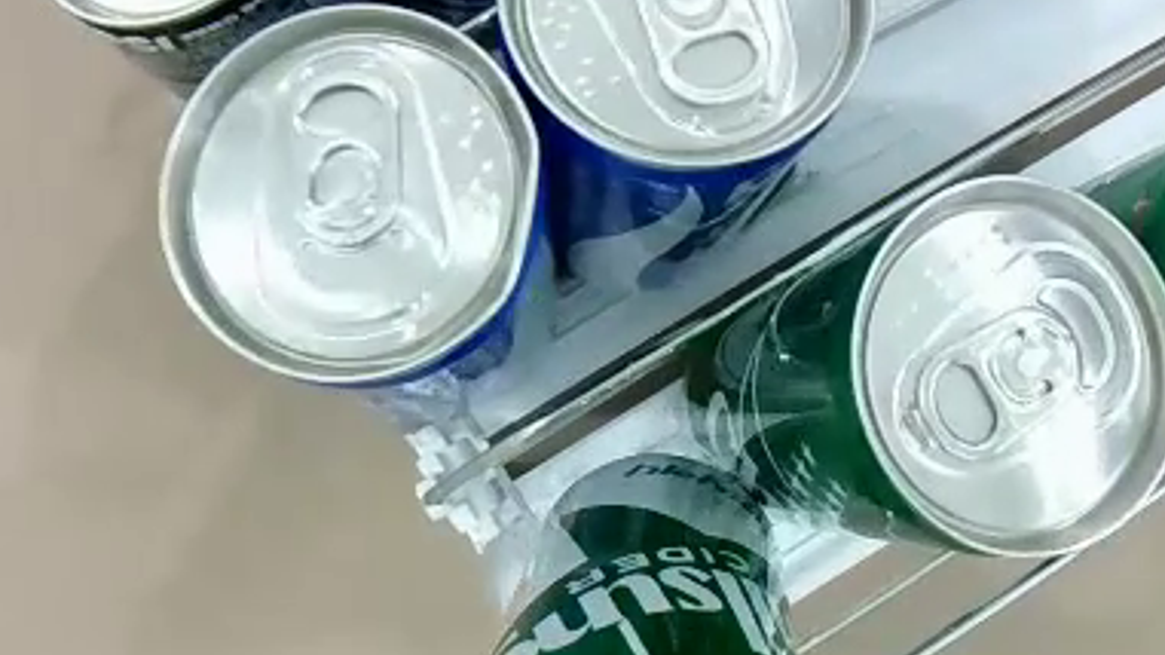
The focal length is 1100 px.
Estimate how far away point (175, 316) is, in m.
0.281
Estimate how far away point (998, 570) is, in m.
0.288
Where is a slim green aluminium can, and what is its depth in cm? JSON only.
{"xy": [967, 384], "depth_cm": 14.4}
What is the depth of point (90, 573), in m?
0.282
